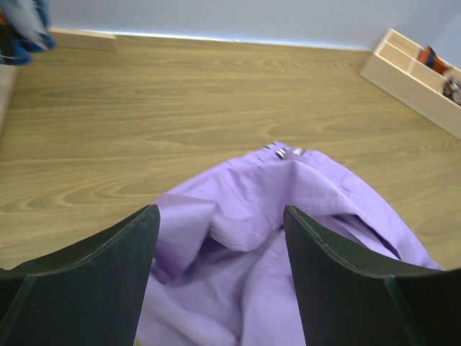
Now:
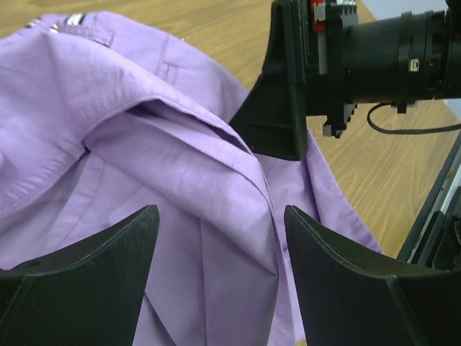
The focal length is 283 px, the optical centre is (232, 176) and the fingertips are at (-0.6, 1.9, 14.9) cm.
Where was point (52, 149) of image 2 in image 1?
[264, 219]
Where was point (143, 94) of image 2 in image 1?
[348, 209]
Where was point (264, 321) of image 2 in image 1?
out of view
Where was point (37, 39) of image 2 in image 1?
[289, 163]
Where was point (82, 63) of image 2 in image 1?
[312, 182]
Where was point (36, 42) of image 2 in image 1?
[288, 164]
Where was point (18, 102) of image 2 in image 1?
[260, 189]
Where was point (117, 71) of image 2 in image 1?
[332, 192]
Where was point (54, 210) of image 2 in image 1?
[256, 256]
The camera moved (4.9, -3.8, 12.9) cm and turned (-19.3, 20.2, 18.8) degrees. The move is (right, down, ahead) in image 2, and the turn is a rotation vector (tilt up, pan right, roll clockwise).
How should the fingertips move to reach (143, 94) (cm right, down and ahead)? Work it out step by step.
Same point in image 1: (348, 209)
Lens distortion: small
Corrected for the turn = (348, 209) rotated by (19.3, -20.2, -18.8) degrees = (234, 92)
Disparity in x = 234 − 143 = 91 px
Pixels from centre = 234 − 232 = 2 px
Depth = (focal length × move right − pixels from centre × move ahead) / disparity = (283 × 4.9 − 2 × 12.9) / 91 = (1386.7 − 25.8) / 91 = 1360.9 / 91 = 15.0 cm
Right of the camera = (x − centre x) × depth / focal length = (143 − 232) × 15.0 / 283 = -4.7 cm
Down from the camera = (y − centre y) × depth / focal length = (94 − 176) × 15.0 / 283 = -4.3 cm
From the fingertips = (right, down, depth) − fingertips = (-4.7, -4.3, 15.0) − (-0.6, 1.9, 14.9) = (-4.1, -6.2, 0.1) cm
Is that point where the fingertips would close? no
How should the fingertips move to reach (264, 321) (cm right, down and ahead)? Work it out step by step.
Same point in image 1: out of view, so can't triangulate
Depth ≈ 15.2 cm
Right of the camera = (x − centre x) × depth / focal length = (264 − 232) × 15.2 / 283 = 1.7 cm
Down from the camera = (y − centre y) × depth / focal length = (321 − 176) × 15.2 / 283 = 7.8 cm
From the fingertips = (right, down, depth) − fingertips = (1.7, 7.8, 15.2) − (-0.6, 1.9, 14.9) = (2.3, 5.9, 0.3) cm
Is that point where the fingertips would close? no
